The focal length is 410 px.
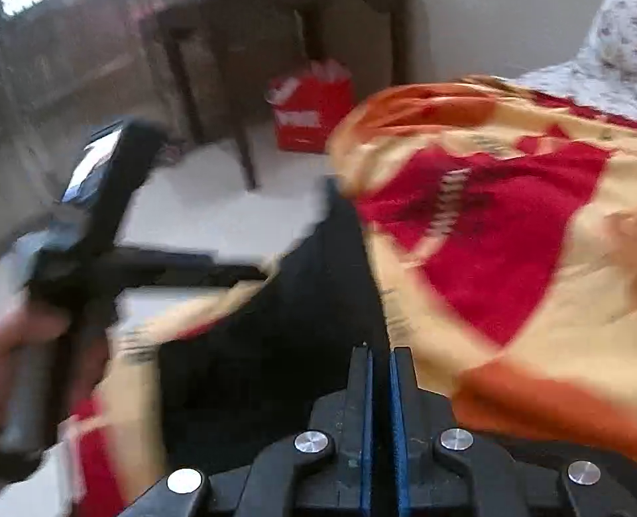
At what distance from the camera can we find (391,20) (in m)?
1.532

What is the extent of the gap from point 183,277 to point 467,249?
24.8cm

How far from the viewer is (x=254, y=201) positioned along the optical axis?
61.89 inches

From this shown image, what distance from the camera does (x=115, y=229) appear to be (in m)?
0.211

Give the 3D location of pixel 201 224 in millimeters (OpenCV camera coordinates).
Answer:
(-451, -130, 1521)

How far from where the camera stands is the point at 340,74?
1.676 metres

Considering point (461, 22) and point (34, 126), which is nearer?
point (461, 22)

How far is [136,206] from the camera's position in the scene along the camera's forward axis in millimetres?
1795

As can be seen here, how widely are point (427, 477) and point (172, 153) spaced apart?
7.418ft

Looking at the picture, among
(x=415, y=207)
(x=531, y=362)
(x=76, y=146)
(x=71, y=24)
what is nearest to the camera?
(x=531, y=362)

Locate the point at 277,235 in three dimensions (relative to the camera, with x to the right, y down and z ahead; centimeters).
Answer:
(-13.8, -7.4, 136.2)

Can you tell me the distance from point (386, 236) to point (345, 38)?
1.846m

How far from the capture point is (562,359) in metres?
0.248

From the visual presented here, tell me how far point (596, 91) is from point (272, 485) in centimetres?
93.7

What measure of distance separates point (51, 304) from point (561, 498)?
0.232 metres

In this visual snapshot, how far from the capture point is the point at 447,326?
0.292 m

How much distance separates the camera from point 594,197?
31.5 centimetres

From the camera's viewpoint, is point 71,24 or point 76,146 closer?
point 71,24

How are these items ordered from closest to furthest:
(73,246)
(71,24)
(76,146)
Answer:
1. (73,246)
2. (71,24)
3. (76,146)

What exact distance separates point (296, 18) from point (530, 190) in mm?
2181

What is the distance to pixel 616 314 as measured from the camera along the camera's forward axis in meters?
0.240

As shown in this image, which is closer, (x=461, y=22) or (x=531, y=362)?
(x=531, y=362)

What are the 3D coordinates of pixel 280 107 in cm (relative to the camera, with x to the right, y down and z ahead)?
(-17.1, -63.7, 165.0)
